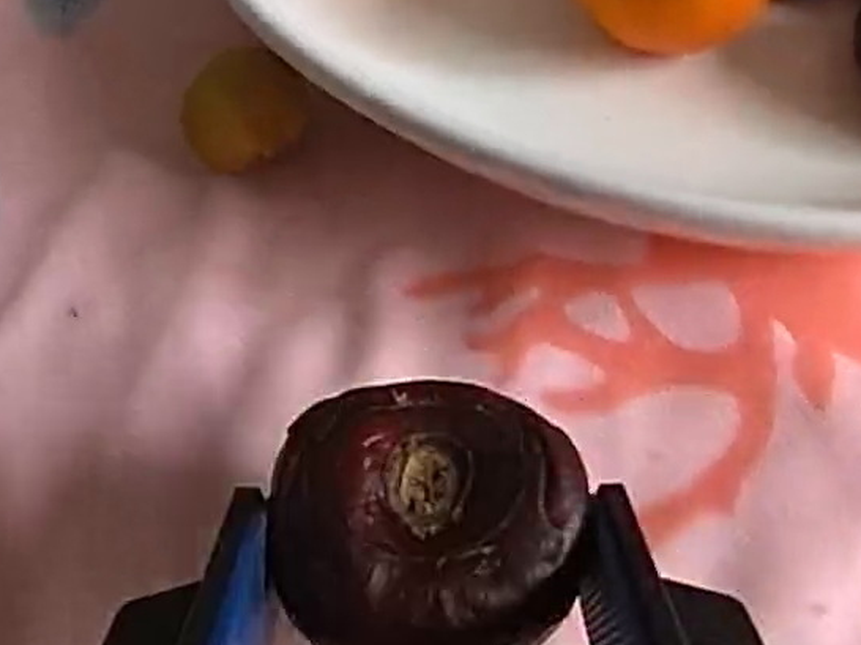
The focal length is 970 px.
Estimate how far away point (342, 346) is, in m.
0.167
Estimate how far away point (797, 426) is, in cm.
15.2
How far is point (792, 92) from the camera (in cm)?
18.8
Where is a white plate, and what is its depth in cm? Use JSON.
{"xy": [462, 40], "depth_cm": 20.1}
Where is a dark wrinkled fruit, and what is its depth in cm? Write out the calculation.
Pixel: (428, 510)
Edge pixels: (271, 514), (572, 554)
Size in the image = √((572 − 271)² + (554 − 514)²) = 304 px
True size ≈ 3.6 cm
Distance = focal length × true size ÷ size in the image = 970 × 3.6 ÷ 304 = 11.5 cm
